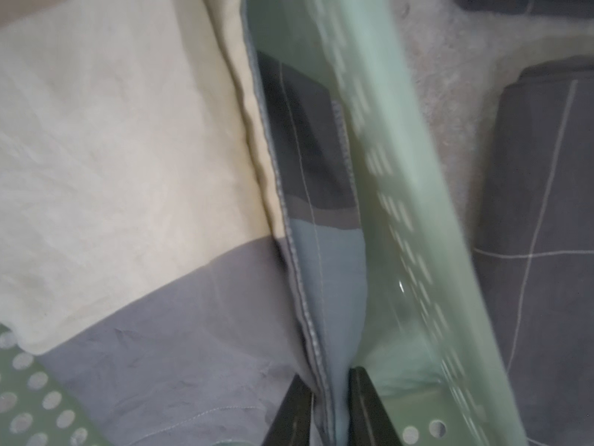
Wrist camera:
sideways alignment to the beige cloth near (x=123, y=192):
7.4 cm to the left.
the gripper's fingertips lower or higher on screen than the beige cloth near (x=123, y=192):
Lower.
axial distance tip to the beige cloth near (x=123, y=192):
2.1 cm.
